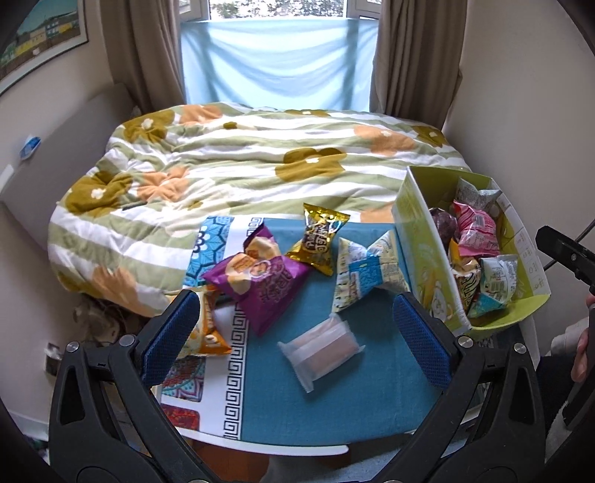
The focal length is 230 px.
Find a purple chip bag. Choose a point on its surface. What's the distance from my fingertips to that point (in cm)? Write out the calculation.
Where the fingertips would meet: pixel (296, 287), depth ≈ 13.1 cm
Purple chip bag: pixel (261, 279), depth ≈ 29.8 cm
Ahead = object depth - fingertip depth = 29.8 - 13.1 = 16.7 cm
Right of the fingertips ≈ -4.8 cm
Down from the fingertips ≈ 3.4 cm
Total distance = sqrt(ahead^2 + right^2 + down^2) = sqrt(16.7^2 + (-4.8)^2 + 3.4^2) = 17.7 cm
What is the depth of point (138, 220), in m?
0.662
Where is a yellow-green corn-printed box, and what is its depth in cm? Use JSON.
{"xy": [426, 187], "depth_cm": 38.7}
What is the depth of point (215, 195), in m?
0.746
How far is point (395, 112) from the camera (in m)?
1.222
